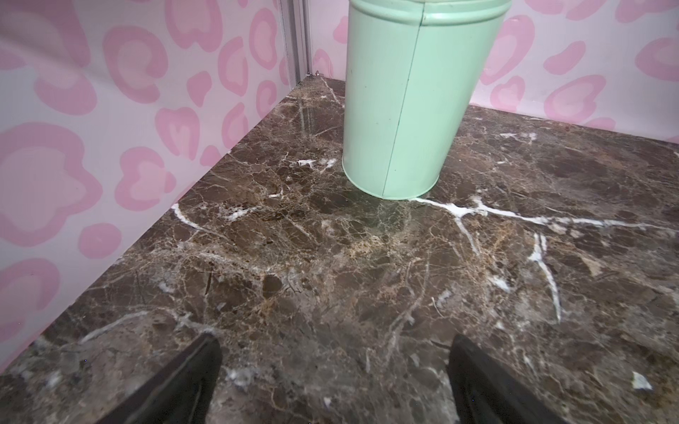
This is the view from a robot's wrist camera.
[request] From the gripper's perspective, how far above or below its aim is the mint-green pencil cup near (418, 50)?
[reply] Up: 10 cm
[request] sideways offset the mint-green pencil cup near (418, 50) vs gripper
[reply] Right: 5 cm
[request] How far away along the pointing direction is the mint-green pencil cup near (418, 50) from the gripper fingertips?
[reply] Roughly 10 cm
